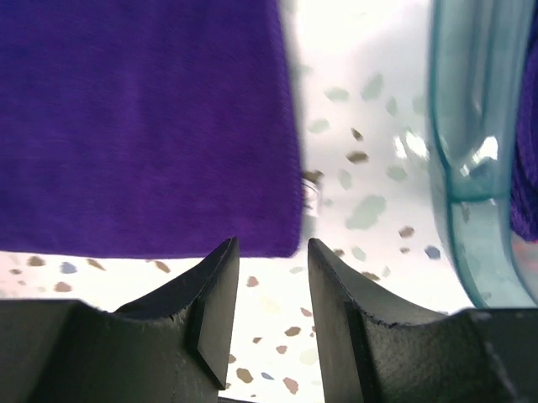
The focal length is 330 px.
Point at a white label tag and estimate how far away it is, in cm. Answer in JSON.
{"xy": [311, 189], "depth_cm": 19.3}
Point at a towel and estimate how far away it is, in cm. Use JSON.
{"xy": [148, 136], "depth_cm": 19.5}
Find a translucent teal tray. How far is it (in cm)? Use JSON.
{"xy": [481, 142], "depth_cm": 8.5}
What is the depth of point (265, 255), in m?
0.22
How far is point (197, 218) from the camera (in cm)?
21.3
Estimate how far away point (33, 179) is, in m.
0.23
